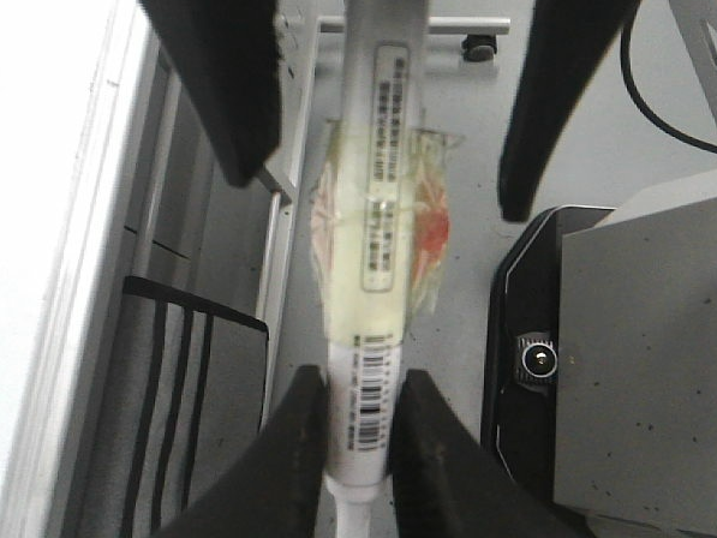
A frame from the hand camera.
What distance separates the surface at (613, 29) from the surface at (438, 89)? I need it in centimeters. Roughly is fine.
113
Pick the farther one: the surface at (438, 89) or the surface at (532, 374).
surface at (438, 89)
closer one? the surface at (697, 270) / the surface at (531, 414)
surface at (697, 270)
Could you estimate how far the surface at (641, 478) is from the camera? I need it in centimeters. Roughly is fine.
61
In this picture, how far from the camera is the surface at (613, 29)? I need it in centimeters. Roughly is fine.
8
Give me the depth of the surface at (561, 99). I need it in centimeters. Roughly is fine.
9
So how far is the surface at (532, 374) from the surface at (697, 270)? I need it in centimeters. Roughly is fine.
34
